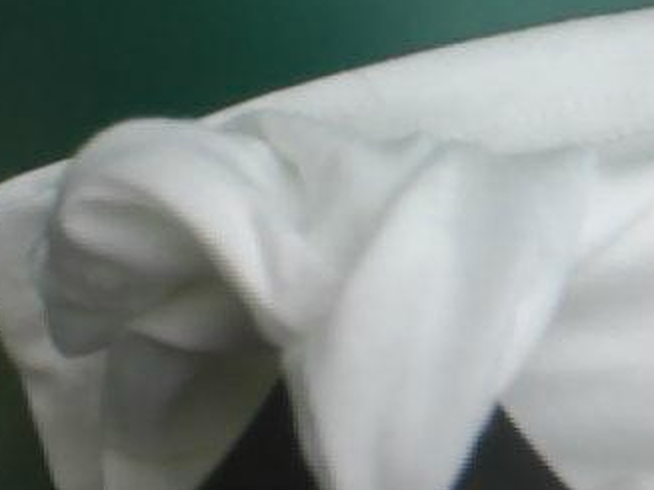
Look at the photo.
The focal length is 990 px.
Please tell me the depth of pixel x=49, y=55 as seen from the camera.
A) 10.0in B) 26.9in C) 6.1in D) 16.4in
C
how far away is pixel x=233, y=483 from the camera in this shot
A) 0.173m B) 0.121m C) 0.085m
C
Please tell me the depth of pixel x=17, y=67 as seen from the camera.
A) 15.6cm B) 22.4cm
A
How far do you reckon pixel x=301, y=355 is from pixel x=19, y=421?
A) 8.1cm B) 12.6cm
A
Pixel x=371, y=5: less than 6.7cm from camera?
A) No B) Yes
A
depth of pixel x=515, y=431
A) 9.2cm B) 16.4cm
A
